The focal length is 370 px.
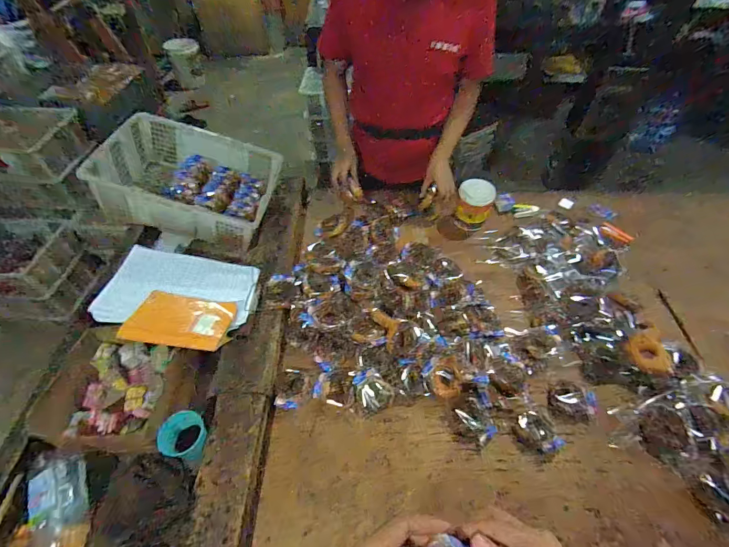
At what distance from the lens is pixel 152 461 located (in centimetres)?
73.9

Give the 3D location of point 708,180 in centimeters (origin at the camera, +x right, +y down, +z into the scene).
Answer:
(107.3, -28.9, 116.4)

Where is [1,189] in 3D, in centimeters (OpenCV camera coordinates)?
(-174.8, -40.3, 179.7)

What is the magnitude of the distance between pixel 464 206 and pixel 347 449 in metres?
0.793

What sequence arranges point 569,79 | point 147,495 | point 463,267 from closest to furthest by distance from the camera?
1. point 147,495
2. point 463,267
3. point 569,79

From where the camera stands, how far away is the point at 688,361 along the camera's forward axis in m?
0.876

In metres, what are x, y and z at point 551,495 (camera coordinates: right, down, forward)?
(0.377, 0.447, 0.752)

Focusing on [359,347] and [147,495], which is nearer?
[147,495]

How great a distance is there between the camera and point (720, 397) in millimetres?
830

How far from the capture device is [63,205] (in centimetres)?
191.0

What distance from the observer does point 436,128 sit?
1.187 metres

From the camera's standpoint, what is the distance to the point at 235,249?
3.657 feet

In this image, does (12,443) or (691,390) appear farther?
(691,390)

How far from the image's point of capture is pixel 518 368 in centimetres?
86.9

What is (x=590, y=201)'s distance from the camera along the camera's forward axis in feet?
4.159

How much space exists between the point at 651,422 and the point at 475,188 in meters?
0.751

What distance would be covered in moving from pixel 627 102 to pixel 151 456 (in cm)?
170.2

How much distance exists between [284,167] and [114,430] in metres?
0.928

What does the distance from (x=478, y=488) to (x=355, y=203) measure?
85.3cm

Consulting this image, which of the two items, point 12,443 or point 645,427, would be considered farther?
point 645,427

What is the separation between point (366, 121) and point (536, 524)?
3.778 feet

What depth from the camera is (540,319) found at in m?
0.991

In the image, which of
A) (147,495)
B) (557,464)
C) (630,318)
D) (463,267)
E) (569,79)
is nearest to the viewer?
(147,495)
